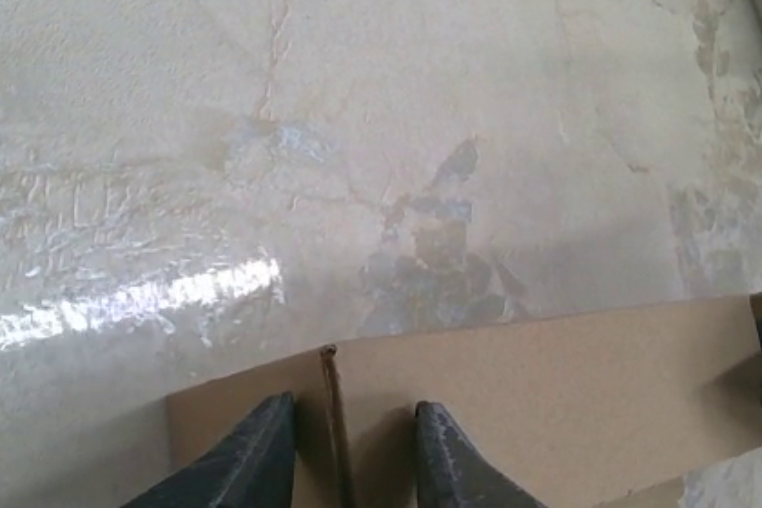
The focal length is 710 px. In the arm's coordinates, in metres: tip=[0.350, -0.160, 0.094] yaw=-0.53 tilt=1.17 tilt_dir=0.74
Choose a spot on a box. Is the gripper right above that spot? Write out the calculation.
Box: at (592, 409)
Spot straight below the gripper: (353, 414)
Offset right in the picture ~ 0.071 m
Offset up in the picture ~ 0.003 m
Picture right, in the arm's axes = (cos(yaw), sin(yaw)) = (cos(-0.53), sin(-0.53)) = (0.863, -0.506)
Picture up, in the arm's axes = (-sin(yaw), cos(yaw)) = (0.506, 0.863)
Move = offset right * picture right + offset up * picture up = 0.071 * (0.863, -0.506) + 0.003 * (0.506, 0.863) = (0.063, -0.033) m
Goal = tip + move = (0.350, -0.160) + (0.063, -0.033) = (0.413, -0.193) m
Length of the move = sqrt(0.063**2 + (-0.033)**2) = 0.071 m
Lined up (within 0.02 m)? 0.071 >= 0.02, so no
